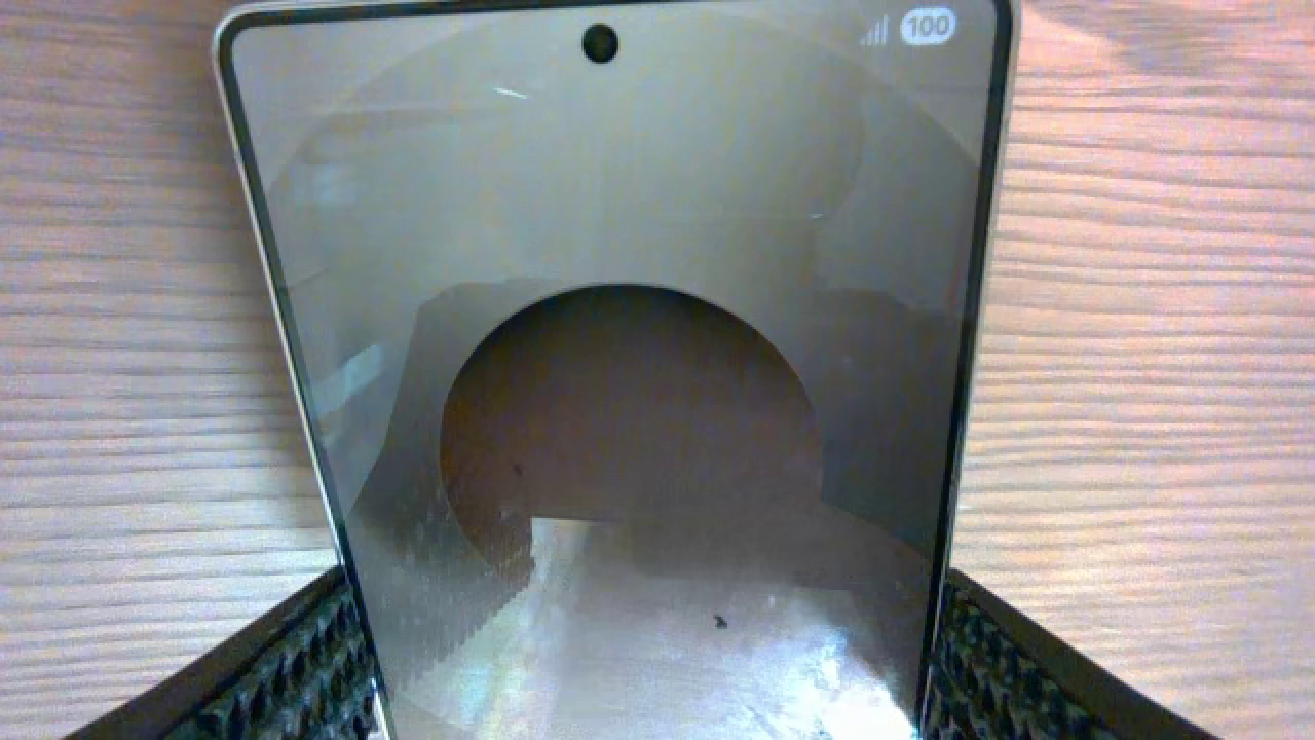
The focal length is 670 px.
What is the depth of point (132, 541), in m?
0.108
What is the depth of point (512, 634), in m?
0.088
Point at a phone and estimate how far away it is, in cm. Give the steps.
Position in the image: (623, 208)
Edges: (290, 368), (970, 368)
Apparent size = 970 - 290 = 680 px
Real size ~ 7.7 cm
Distance = focal length * real size / apparent size = 670 * 7.7 / 680 = 7.6 cm
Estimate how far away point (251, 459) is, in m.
0.107
